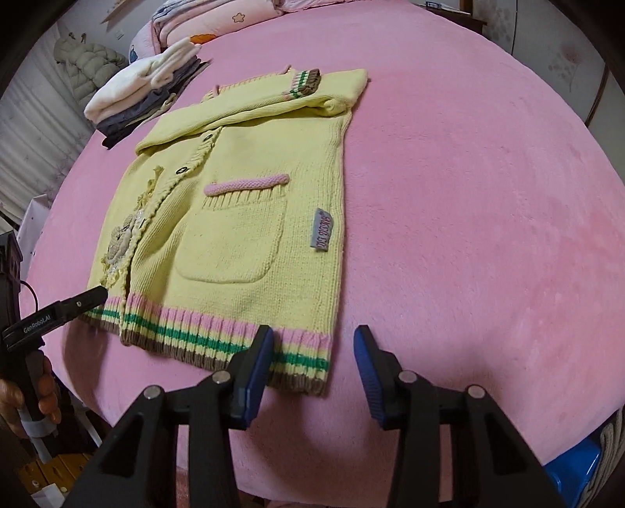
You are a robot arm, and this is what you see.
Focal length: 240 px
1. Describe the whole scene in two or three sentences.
A yellow knit cardigan with a pink, green and brown striped hem lies on a pink surface that looks like a bed. A black two-fingered gripper reaches in from the bottom, and another dark device is at the left with a hand beside it. A stack of folded clothes and some bedding sit toward the back.
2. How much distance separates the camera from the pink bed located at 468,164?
142 mm
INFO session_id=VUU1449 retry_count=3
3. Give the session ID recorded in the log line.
VUU1449
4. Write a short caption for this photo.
Robot gripper above a knit cardigan
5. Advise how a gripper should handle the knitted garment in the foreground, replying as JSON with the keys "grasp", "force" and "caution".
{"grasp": "pinch a fold of fabric at the bottom hem", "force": "gentle", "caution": "avoid snagging the knit or pulling on the buttons and trim"}
